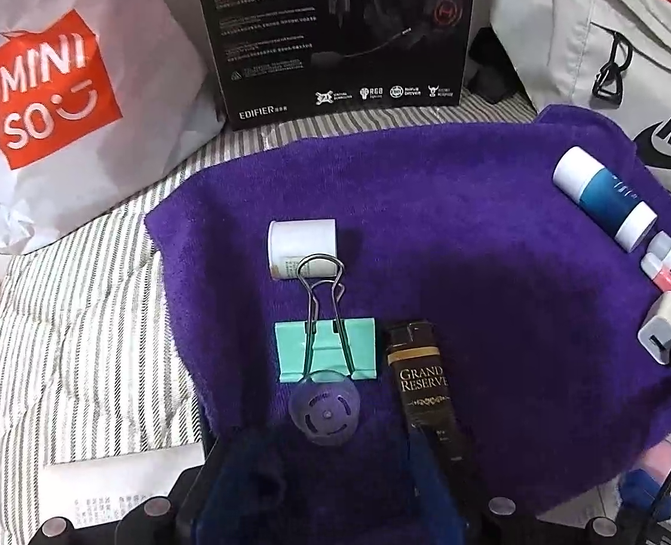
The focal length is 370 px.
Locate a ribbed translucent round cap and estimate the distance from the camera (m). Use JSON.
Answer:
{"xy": [323, 414], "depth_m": 0.143}

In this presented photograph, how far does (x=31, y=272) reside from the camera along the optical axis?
22.2 centimetres

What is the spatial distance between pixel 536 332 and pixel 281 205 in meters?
0.153

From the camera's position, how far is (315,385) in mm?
150

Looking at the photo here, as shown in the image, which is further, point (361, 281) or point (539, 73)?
point (539, 73)

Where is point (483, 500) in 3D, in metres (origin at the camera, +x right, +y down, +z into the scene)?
(0.035, 0.051, 0.068)

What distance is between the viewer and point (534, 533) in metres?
0.055

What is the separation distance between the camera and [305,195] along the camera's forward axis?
0.210 metres

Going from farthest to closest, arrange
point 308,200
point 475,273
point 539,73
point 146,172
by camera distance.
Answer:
point 539,73 → point 146,172 → point 308,200 → point 475,273

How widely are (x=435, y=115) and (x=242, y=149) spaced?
0.171 meters

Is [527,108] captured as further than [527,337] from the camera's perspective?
Yes

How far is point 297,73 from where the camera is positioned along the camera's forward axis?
0.266 meters

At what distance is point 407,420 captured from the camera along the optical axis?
0.131 meters

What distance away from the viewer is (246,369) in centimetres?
14.4

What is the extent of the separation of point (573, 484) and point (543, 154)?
0.217m

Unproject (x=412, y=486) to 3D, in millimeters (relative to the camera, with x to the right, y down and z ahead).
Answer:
(31, 82, 123)

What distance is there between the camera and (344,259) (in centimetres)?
19.3

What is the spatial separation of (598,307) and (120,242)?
0.306 m
